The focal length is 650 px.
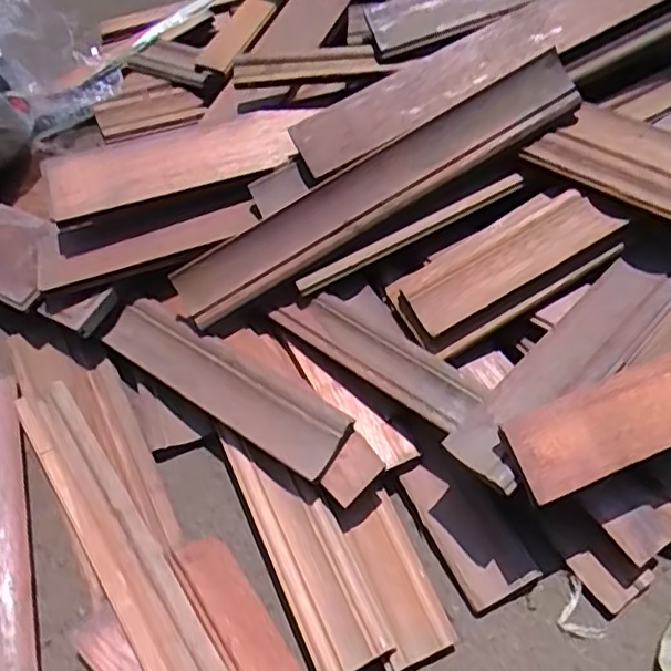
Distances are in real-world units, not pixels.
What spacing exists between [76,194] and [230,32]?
0.263m

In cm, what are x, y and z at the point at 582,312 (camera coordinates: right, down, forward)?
(21.3, -2.0, 56.3)

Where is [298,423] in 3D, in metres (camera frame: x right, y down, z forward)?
(-0.032, 0.075, 0.557)

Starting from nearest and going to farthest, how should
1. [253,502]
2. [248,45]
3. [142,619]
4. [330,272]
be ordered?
[142,619]
[253,502]
[330,272]
[248,45]

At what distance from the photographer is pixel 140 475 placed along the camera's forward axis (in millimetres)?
608

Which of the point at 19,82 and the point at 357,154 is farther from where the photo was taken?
the point at 19,82

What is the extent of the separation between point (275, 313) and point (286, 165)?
14.5cm

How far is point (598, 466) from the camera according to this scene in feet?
1.558

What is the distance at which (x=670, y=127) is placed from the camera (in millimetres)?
623

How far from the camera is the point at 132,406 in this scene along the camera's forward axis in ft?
2.130

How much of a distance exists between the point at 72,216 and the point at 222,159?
0.156 meters

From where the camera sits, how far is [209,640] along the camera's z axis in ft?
1.622

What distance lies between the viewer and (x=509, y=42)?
63.3 cm

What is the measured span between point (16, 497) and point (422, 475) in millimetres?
380

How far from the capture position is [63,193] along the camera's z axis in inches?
25.15

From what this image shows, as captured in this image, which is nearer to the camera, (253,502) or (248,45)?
(253,502)

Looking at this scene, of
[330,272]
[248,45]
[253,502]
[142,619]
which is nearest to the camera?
[142,619]

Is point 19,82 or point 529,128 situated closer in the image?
point 529,128

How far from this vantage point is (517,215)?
2.026 ft

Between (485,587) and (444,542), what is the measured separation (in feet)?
0.156

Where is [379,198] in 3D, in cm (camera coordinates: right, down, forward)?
(4.1, -12.8, 61.4)

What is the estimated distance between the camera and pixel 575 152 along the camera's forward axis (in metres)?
0.608

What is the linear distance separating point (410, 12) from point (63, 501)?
1.915 ft
